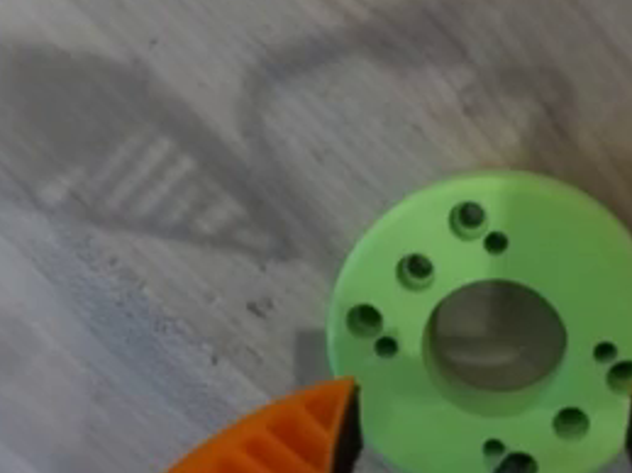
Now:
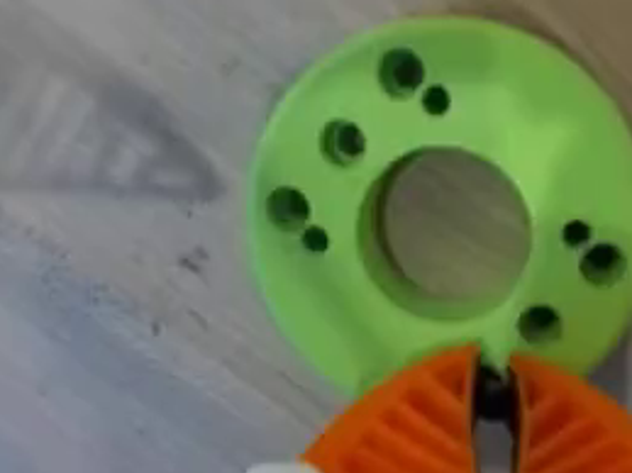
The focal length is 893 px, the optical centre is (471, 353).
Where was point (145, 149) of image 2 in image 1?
[234, 209]
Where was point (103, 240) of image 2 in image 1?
[181, 279]
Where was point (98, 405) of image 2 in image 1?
[151, 419]
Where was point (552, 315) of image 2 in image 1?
[579, 415]
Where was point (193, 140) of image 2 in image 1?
[279, 208]
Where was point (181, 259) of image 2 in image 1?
[249, 305]
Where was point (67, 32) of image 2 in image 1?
[179, 98]
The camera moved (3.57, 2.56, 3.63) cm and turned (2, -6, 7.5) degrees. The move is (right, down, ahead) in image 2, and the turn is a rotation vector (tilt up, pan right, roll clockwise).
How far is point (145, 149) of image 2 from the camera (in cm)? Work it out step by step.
Match in image 1: (234, 209)
Lens distortion: small
With the camera's turn undone = (234, 209) rotated by (-2, 6, -7.5) degrees = (318, 269)
Disparity in x = 318 - 145 = 173 px
Pixels from centre = 318 - 471 = -153 px
Depth = (focal length * move right - pixels from centre * move ahead) / disparity = (893 * 3.57 - (-153) * 3.63) / 173 = (3188.01 - (-555.39)) / 173 = 3743.4 / 173 = 21.6 cm
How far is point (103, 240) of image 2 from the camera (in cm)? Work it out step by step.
Match in image 1: (181, 279)
Lens distortion: small
With the camera's turn undone = (181, 279) rotated by (-2, 6, -7.5) degrees = (277, 343)
Disparity in x = 277 - 103 = 174 px
Pixels from centre = 277 - 471 = -194 px
Depth = (focal length * move right - pixels from centre * move ahead) / disparity = (893 * 3.57 - (-194) * 3.63) / 174 = (3188.01 - (-704.22)) / 174 = 3892.23 / 174 = 22.4 cm
